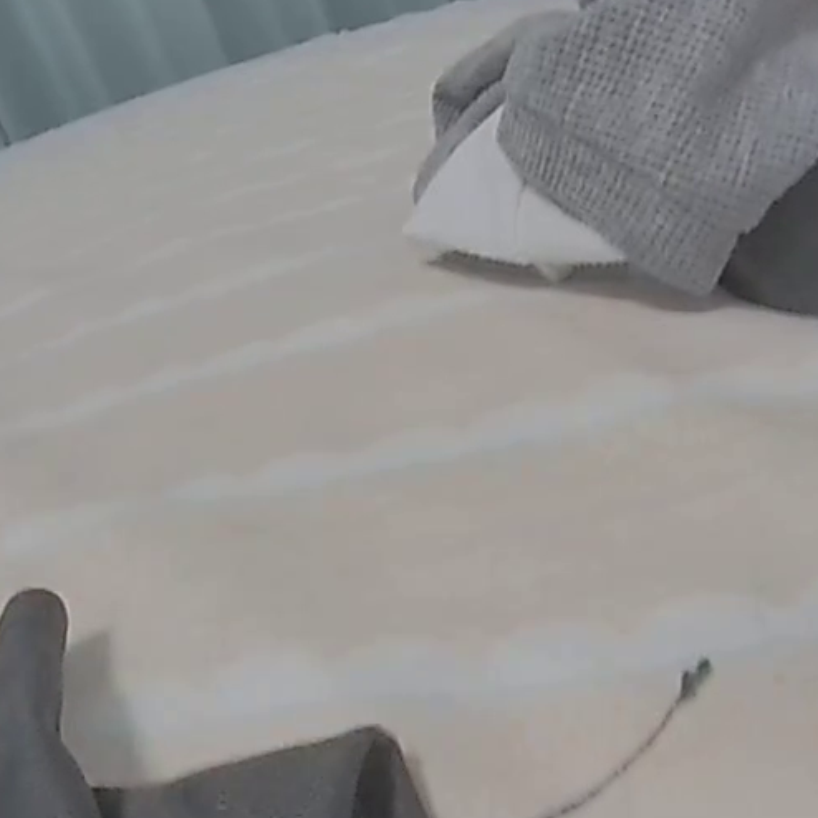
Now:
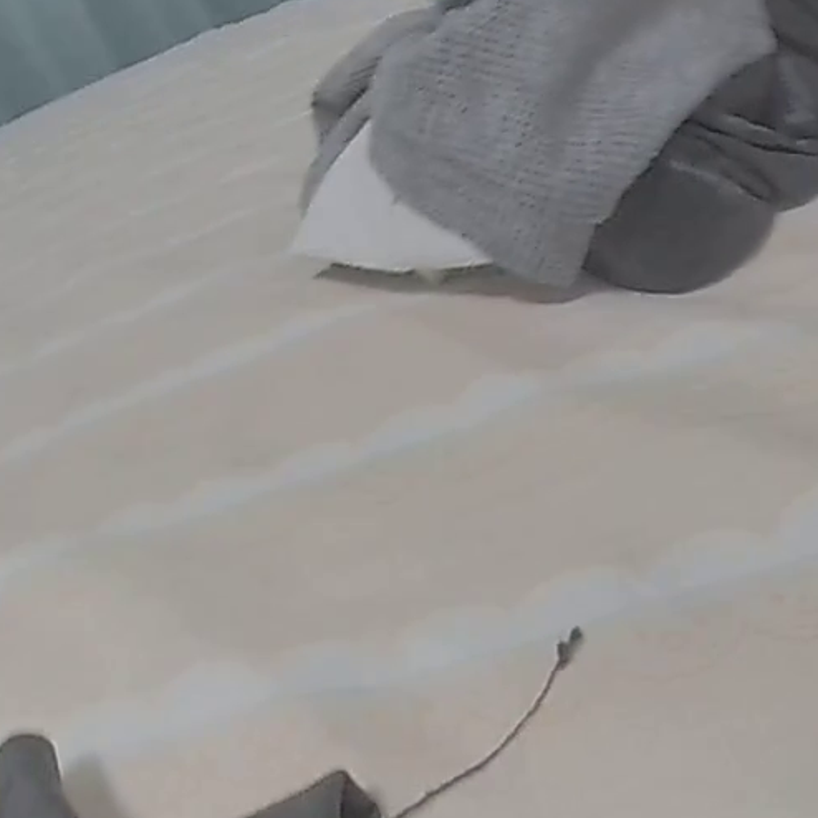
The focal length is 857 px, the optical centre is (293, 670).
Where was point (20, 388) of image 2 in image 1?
[98, 348]
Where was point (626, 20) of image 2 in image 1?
[792, 22]
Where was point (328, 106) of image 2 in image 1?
[452, 99]
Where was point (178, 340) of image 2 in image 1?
[271, 314]
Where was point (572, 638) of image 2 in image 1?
[698, 668]
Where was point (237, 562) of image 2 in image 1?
[313, 543]
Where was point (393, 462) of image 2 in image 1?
[498, 456]
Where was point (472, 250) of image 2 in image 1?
[604, 246]
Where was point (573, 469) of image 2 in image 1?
[702, 484]
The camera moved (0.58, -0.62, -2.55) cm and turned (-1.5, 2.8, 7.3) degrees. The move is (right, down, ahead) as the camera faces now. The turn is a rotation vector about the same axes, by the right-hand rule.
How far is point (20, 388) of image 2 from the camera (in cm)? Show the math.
Same point in image 1: (98, 348)
Lens distortion: too large to triangulate
Depth ~ 35.9 cm
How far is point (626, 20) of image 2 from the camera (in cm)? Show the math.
Same point in image 1: (792, 22)
Lens distortion: too large to triangulate
Depth ~ 20.7 cm
